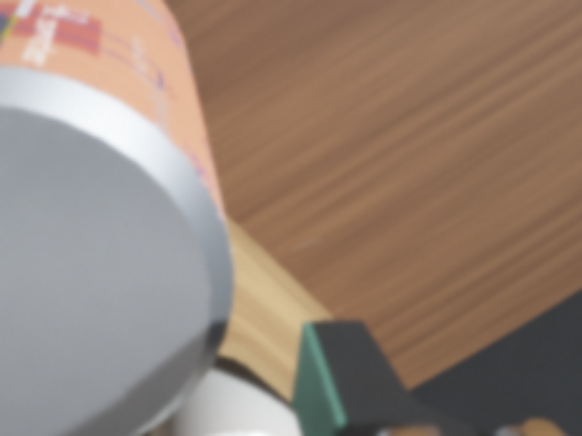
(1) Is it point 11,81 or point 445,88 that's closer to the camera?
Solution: point 11,81
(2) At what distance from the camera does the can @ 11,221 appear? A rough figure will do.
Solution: 0.10 meters
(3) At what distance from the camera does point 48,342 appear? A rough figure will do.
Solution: 0.11 meters
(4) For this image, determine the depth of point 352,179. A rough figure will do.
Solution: 0.24 meters
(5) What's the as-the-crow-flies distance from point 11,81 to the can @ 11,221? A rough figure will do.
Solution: 0.02 meters
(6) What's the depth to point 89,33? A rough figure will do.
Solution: 0.12 meters
